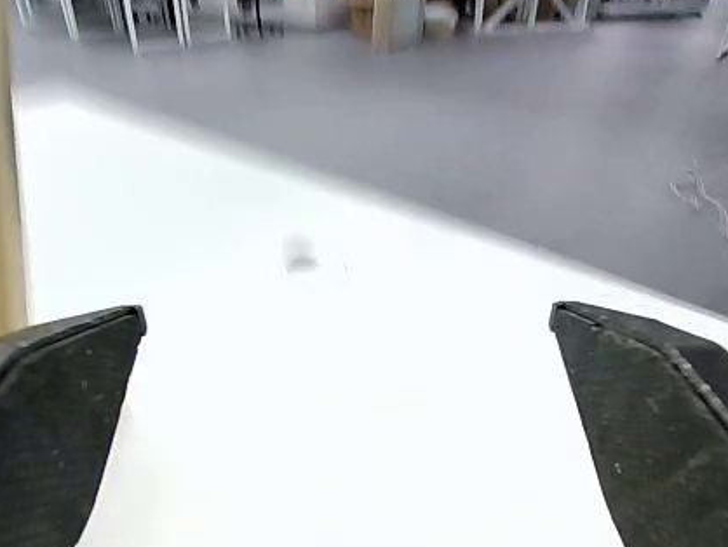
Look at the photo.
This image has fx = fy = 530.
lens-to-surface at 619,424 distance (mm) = 80
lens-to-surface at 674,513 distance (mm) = 67
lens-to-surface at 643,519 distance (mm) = 73
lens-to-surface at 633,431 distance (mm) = 76
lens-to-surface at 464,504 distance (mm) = 264
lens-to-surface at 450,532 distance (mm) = 251
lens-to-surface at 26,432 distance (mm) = 63
